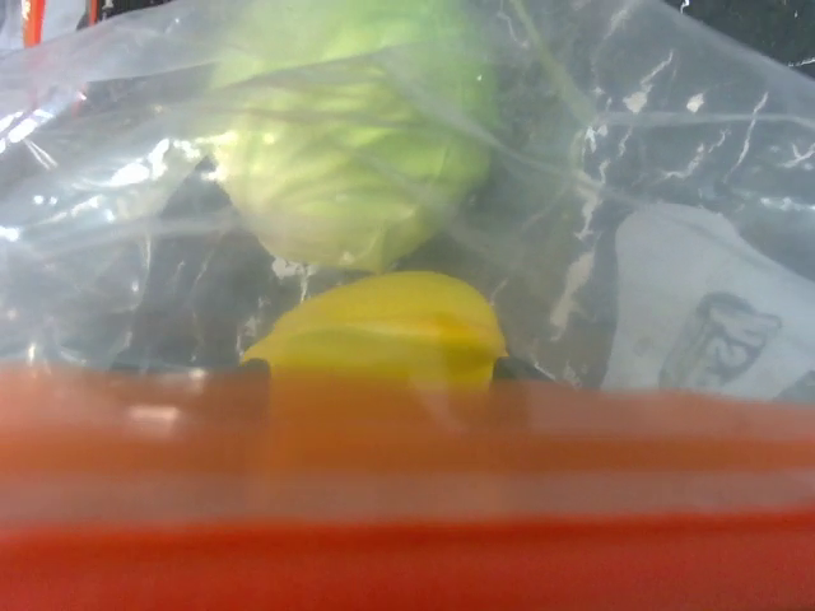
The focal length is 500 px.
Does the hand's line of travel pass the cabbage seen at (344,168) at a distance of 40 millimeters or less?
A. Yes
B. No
A. Yes
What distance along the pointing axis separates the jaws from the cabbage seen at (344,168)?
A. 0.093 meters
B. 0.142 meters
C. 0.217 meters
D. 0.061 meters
A. 0.093 meters
